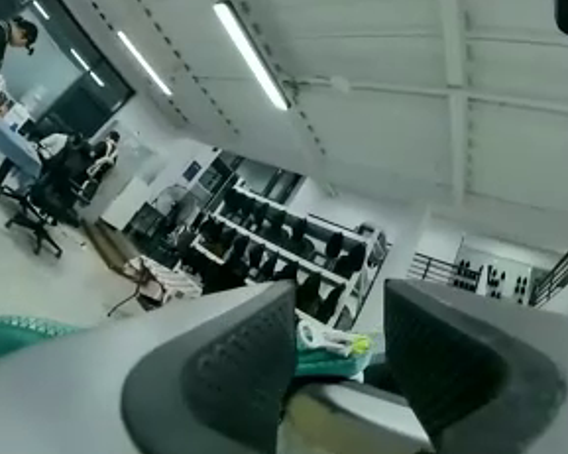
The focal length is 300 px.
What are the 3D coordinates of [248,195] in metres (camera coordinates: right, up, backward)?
(-0.421, 0.360, -3.549)

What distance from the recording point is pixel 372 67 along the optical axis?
212.4 centimetres

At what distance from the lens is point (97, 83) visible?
4421mm

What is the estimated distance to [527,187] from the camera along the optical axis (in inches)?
91.15

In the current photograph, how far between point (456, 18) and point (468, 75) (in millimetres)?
619

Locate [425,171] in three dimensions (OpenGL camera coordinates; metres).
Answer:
(1.594, 0.570, -3.084)

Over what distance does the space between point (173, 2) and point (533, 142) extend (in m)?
4.006

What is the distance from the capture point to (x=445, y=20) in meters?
1.214

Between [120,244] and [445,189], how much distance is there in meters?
4.985

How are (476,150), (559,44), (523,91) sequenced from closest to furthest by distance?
(559,44), (523,91), (476,150)

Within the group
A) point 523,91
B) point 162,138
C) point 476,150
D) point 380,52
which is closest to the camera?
point 523,91

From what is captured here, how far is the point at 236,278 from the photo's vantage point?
2914mm

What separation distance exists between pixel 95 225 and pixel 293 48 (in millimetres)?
4665

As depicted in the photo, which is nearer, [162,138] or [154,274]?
[154,274]

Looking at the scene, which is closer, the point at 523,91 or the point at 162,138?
the point at 523,91

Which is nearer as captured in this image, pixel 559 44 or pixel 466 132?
pixel 559 44

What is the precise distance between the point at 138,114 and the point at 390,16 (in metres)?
4.732

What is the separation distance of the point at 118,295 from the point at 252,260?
1.636 metres

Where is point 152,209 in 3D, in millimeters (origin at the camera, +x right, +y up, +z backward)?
(-2423, 247, -5471)

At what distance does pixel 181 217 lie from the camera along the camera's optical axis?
536.6 centimetres

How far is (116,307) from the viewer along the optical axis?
9.771ft

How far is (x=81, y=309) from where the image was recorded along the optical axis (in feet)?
8.032

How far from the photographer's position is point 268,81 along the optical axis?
2.461 m
